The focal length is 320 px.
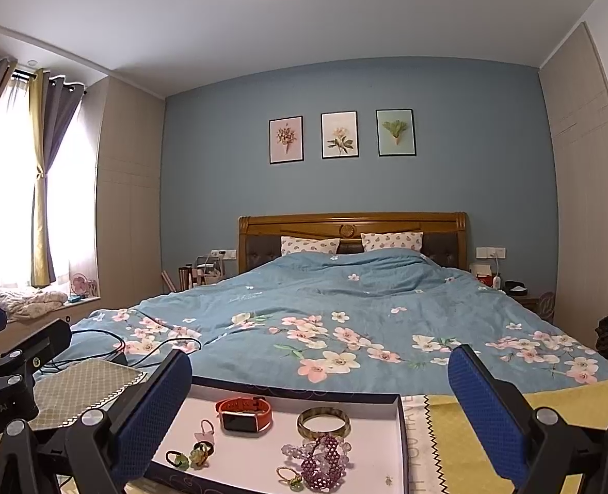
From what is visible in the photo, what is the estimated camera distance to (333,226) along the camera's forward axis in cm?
239.8

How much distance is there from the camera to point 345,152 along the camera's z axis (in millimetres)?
2433

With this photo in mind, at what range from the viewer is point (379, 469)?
24.5 cm

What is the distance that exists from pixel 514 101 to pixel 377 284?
2.00 m

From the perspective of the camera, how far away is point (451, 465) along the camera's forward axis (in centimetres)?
23.1

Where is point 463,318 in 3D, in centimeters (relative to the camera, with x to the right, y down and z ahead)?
(57.3, 25.3, 102.2)

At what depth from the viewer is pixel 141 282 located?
2656mm

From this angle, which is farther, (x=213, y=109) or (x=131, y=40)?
(x=213, y=109)

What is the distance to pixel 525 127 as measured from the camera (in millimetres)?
2011

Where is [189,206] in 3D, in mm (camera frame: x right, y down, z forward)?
(-1082, -386, 2845)

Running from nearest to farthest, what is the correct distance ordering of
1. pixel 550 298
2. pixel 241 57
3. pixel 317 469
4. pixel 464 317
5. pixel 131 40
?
pixel 317 469 → pixel 464 317 → pixel 131 40 → pixel 550 298 → pixel 241 57

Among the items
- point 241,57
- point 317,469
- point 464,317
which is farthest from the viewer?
point 241,57

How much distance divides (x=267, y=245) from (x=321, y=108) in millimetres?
1232

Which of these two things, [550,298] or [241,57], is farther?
[241,57]

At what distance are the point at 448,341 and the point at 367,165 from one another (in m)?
1.81

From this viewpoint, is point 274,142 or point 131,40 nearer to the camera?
point 131,40

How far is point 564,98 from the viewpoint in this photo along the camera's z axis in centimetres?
159.8

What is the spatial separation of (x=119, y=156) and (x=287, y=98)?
5.106ft

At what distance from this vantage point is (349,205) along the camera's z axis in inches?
96.13

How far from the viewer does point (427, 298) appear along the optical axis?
130.1cm

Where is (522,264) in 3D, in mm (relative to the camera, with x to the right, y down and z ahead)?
(1724, 118, 2078)

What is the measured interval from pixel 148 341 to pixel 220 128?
2341 mm

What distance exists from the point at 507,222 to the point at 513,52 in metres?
1.46
